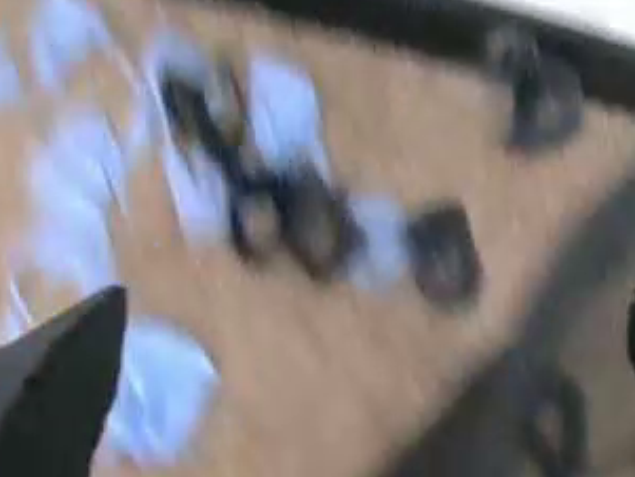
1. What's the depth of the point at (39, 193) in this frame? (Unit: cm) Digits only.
38.4
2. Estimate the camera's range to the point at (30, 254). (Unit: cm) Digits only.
37.2
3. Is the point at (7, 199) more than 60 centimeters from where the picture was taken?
no
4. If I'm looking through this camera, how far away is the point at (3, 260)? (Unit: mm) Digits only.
367
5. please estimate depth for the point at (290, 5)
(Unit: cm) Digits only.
46.0
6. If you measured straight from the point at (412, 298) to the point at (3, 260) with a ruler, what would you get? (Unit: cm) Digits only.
24.0
